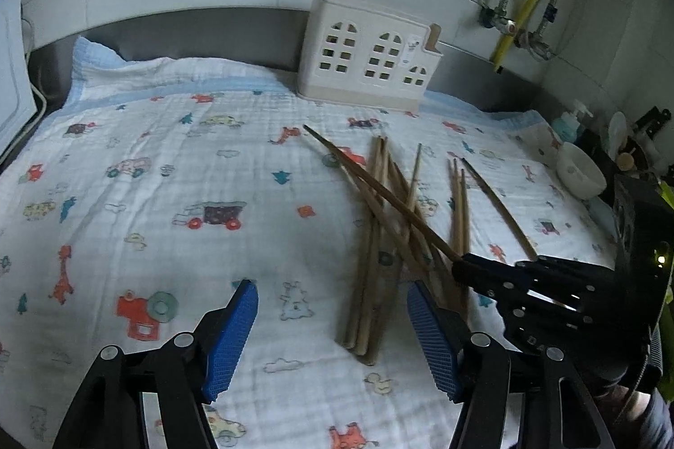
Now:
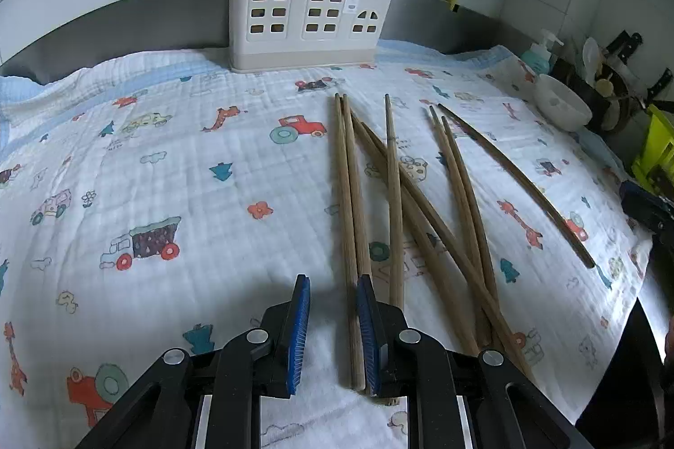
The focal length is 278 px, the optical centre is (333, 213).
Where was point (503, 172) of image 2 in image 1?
[502, 224]
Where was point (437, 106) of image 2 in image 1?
[460, 159]
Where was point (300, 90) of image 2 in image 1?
[351, 126]
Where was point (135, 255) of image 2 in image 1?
[205, 220]
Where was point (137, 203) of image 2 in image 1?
[211, 184]
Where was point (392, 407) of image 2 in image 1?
[370, 367]
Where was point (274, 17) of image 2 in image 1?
[340, 59]
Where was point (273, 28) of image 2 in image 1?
[338, 68]
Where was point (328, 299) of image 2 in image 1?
[341, 282]
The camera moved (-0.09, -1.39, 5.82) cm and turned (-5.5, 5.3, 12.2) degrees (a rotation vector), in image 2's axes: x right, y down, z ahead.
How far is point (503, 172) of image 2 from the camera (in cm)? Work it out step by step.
Match in image 1: (502, 224)
Lens distortion: too large to triangulate
Depth by eye ≈ 22.2 cm
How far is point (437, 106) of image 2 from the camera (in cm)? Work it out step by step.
Match in image 1: (460, 159)
Lens distortion: too large to triangulate
Depth by eye ≈ 28.1 cm
